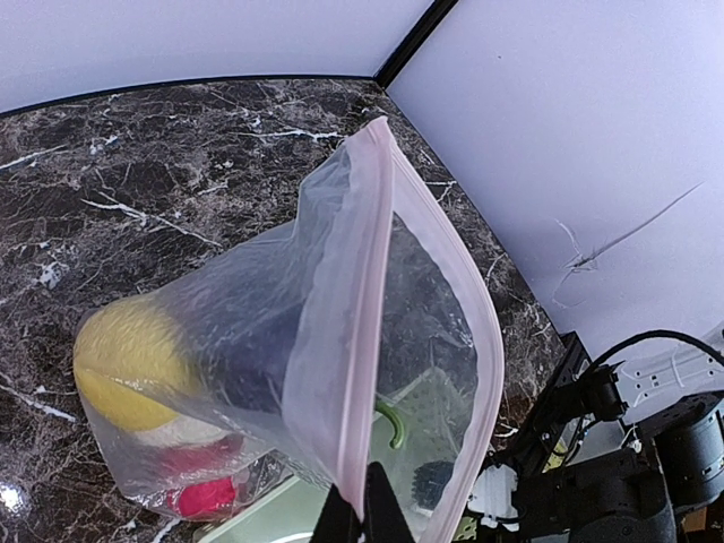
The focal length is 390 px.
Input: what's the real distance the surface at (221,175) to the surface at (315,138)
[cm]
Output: I'd say 18.8 centimetres.
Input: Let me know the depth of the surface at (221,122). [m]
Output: The depth is 0.500 metres.
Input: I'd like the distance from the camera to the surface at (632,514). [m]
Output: I'd estimate 0.160 metres.
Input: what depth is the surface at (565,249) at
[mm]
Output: About 703 millimetres.
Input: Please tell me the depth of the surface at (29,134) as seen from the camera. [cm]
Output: Close to 33.4 centimetres.
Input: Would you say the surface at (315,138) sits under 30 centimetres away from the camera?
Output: Nope.
